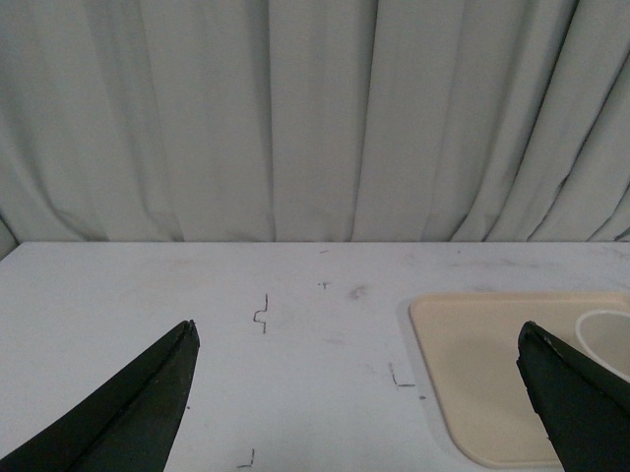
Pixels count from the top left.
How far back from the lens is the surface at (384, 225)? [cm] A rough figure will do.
The surface at (384, 225) sits about 60 cm away.
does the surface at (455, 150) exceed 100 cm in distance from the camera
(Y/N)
N
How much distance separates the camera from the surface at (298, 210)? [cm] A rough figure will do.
Somewhere near 58 cm.
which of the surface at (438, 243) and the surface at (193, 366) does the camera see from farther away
Probably the surface at (438, 243).
